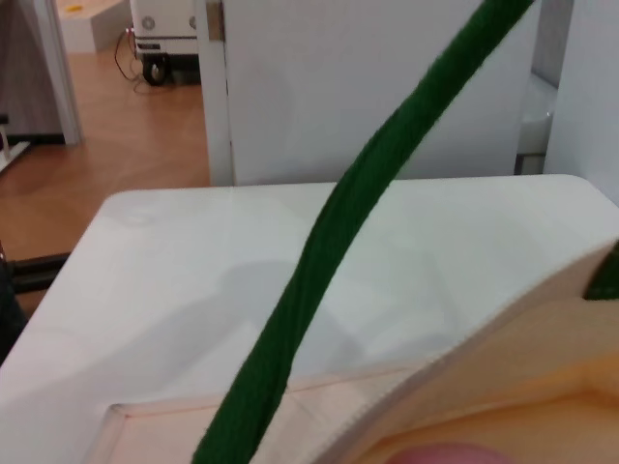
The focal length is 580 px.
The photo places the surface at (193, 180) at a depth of 228.1 centimeters.
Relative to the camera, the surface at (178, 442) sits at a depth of 38.7 centimeters.
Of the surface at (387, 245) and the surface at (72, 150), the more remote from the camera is the surface at (72, 150).
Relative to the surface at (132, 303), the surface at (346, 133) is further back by 23.2 centimeters.
